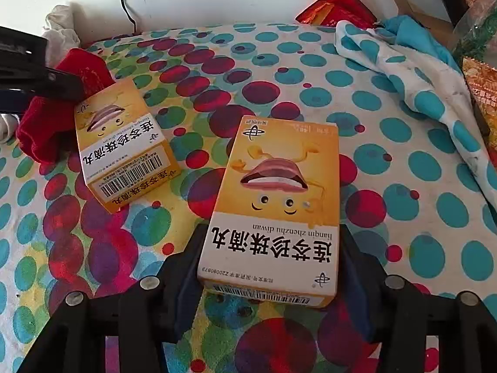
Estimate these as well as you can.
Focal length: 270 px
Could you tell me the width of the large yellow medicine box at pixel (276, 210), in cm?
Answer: Roughly 5.1cm.
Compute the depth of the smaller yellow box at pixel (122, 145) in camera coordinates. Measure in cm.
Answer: I'd estimate 11.9cm.
